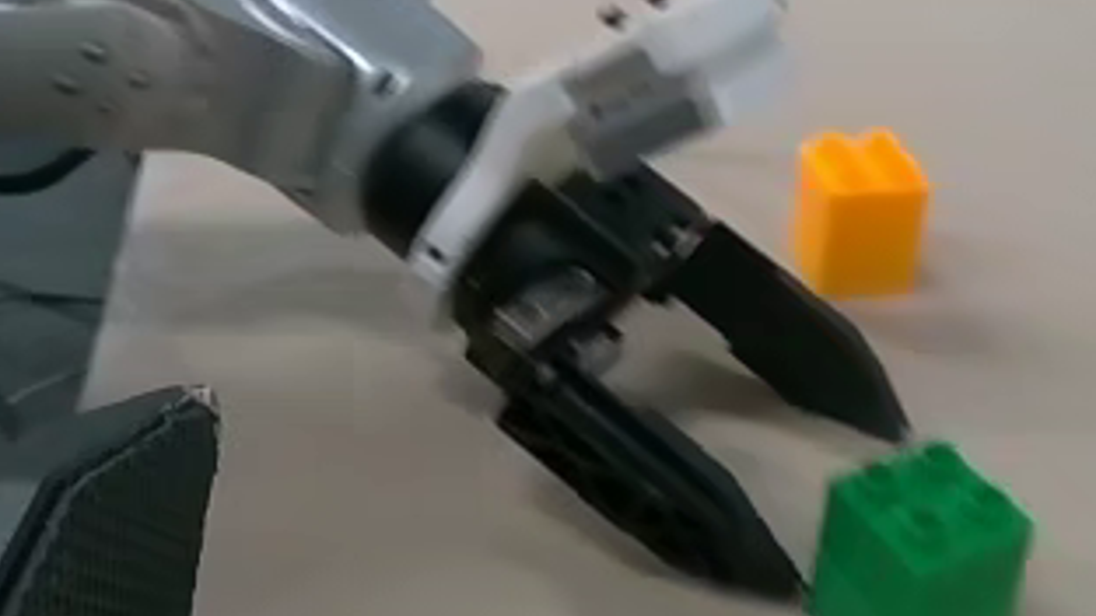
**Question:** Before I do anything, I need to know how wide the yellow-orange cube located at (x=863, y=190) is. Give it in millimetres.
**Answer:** Approximately 36 millimetres.

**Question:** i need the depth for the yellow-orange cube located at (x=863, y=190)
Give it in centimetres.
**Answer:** It's 38.3 centimetres away.

